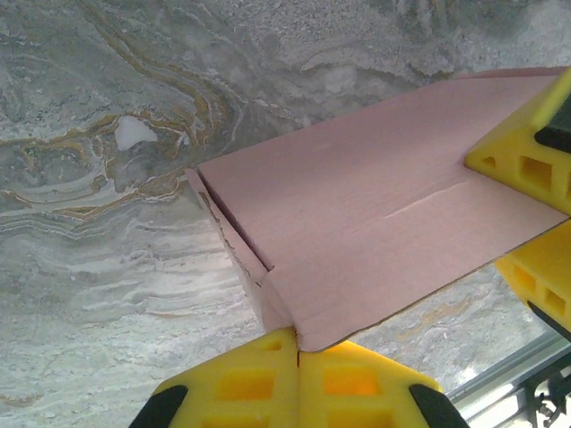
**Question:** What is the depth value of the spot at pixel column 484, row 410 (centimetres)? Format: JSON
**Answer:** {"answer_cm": 34}

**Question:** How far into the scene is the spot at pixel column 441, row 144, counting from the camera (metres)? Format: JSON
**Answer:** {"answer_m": 0.13}

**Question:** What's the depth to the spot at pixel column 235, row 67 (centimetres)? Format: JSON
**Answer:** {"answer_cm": 21}

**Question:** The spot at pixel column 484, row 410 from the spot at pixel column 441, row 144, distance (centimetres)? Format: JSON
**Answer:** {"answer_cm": 33}

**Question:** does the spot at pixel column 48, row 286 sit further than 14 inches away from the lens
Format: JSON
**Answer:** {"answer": false}

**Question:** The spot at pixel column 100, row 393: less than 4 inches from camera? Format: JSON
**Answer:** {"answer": false}

